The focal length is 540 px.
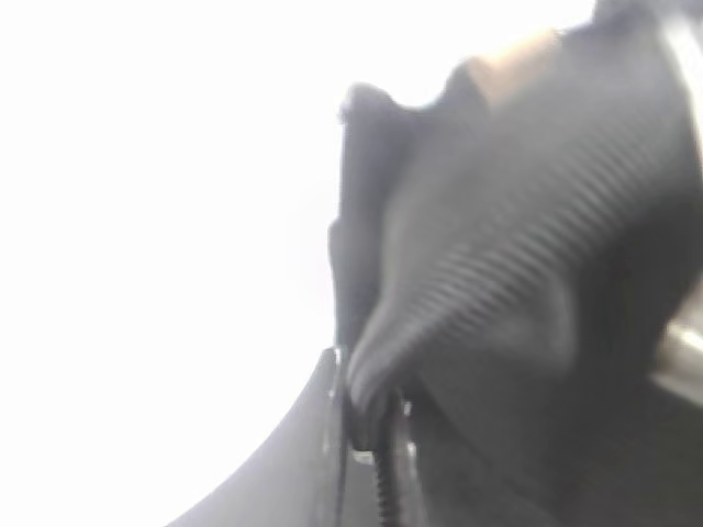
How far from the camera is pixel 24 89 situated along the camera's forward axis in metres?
0.338

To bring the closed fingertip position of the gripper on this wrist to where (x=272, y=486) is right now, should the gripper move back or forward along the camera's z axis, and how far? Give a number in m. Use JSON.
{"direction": "back", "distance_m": 0.051}

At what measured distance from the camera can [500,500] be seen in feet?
0.218

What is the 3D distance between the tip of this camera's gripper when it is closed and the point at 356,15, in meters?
0.472

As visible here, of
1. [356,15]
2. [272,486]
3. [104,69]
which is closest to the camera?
[272,486]

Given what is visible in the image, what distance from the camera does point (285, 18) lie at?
1.510ft

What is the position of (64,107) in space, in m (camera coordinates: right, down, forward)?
(-0.192, -0.093, 0.359)

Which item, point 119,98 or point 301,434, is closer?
point 301,434

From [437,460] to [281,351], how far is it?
245mm

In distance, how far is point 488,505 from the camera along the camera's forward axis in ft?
0.214

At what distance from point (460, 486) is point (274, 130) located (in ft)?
1.468

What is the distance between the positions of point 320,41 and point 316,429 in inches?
18.38

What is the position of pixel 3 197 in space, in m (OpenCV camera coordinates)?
(-0.226, -0.033, 0.350)

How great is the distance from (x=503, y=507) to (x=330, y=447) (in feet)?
0.085

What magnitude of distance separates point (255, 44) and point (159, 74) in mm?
89

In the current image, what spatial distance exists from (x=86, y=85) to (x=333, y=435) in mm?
358

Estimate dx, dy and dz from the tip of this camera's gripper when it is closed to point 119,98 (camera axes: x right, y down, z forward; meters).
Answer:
(-0.168, -0.138, 0.262)

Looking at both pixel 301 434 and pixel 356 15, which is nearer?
pixel 301 434

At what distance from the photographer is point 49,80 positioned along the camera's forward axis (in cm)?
34.7

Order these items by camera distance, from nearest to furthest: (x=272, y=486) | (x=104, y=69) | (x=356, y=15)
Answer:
(x=272, y=486) → (x=104, y=69) → (x=356, y=15)

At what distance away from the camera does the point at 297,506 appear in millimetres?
64

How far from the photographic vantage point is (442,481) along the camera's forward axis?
0.233 feet

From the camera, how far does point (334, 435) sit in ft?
0.271

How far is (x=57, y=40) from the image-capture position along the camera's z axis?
0.343 m

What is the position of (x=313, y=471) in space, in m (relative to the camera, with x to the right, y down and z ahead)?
(-0.006, 0.030, 0.073)
